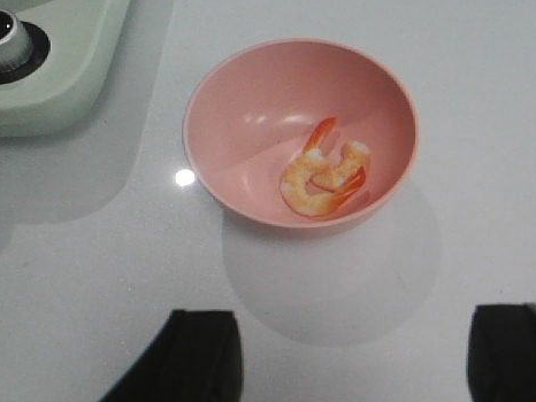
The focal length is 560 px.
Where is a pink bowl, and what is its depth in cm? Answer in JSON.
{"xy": [253, 111], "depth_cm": 36.6}
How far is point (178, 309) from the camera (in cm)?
30.9
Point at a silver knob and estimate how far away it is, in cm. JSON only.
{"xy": [6, 44], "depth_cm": 31.7}
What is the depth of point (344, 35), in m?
0.443
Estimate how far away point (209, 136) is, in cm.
33.7
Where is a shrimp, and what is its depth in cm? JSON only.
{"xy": [313, 205], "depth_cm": 34.9}
